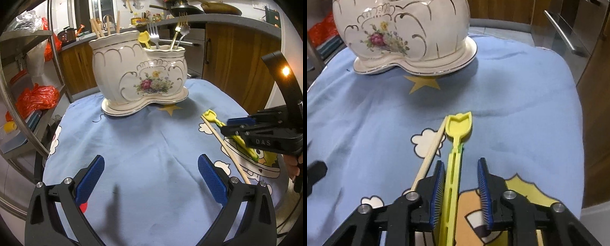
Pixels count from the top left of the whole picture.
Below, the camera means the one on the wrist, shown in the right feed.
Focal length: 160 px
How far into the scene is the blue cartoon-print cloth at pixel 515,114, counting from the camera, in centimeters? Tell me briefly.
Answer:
Around 15.2 cm.
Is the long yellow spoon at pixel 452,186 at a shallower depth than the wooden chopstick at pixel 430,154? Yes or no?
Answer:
yes
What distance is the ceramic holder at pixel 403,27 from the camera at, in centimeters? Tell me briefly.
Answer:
12.4 cm, roughly.
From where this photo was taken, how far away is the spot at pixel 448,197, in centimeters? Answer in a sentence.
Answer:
That's 11.1 cm.
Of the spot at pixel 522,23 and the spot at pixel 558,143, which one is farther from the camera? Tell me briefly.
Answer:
The spot at pixel 522,23, I'd say.
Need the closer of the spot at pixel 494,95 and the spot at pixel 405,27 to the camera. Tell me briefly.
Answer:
Looks like the spot at pixel 405,27.
